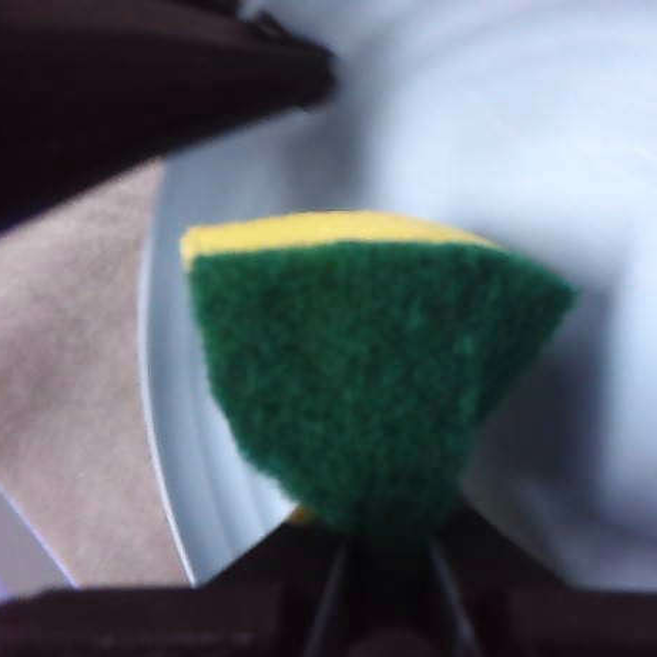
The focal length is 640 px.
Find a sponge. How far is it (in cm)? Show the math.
Position in the image: (366, 334)
Edge pixels: (182, 251), (477, 421)
Span in the image = √((477 - 182)² + (421 - 251)²) = 340 px
Real span ≈ 4.8 cm
Depth = focal length · real span / span in the image = 640 · 4.8 / 340 = 9.0 cm
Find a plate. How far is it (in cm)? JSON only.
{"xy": [636, 143], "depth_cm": 12.2}
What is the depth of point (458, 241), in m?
0.088
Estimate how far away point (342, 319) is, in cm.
8.4
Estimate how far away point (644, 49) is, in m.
0.120
